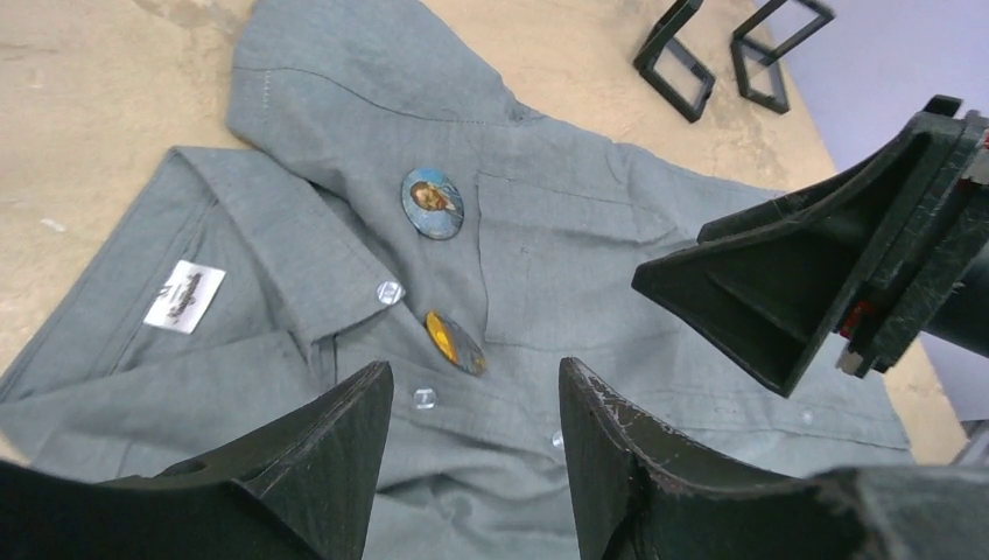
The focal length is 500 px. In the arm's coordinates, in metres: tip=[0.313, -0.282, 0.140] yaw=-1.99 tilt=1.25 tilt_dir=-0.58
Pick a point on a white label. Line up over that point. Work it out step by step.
White label: pixel (180, 306)
Where the gripper would land: (376, 416)
Offset right in the image ≈ -0.094 m
Offset up in the image ≈ 0.041 m
Image right, in the arm's axes = (cos(yaw), sin(yaw)) = (cos(-1.99), sin(-1.99)) = (-0.407, -0.913)
Image up, in the arm's axes = (-sin(yaw), cos(yaw)) = (0.913, -0.407)
Move = offset right × image right + offset up × image up = -0.094 × (-0.407, -0.913) + 0.041 × (0.913, -0.407) = (0.076, 0.069) m
Target = tip + move = (0.313, -0.282) + (0.076, 0.069) = (0.389, -0.213) m
Distance to move = √(0.076² + 0.069²) = 0.103 m
Lined up before the move (within 0.02 m)? 0.103 ≥ 0.02, so no
